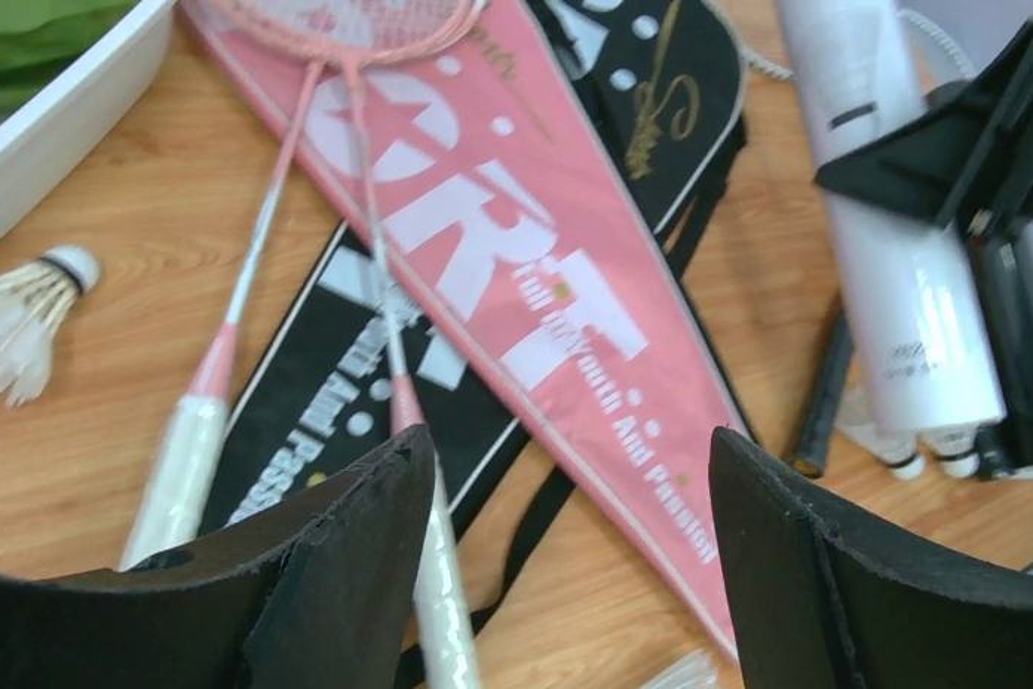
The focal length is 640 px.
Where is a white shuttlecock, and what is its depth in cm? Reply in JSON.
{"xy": [2, 312], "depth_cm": 29.4}
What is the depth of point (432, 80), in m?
0.46
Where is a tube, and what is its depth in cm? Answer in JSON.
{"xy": [894, 459], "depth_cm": 49.6}
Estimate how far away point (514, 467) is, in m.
0.40
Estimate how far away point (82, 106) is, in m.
0.33
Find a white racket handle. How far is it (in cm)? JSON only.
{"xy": [168, 518], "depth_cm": 29.1}
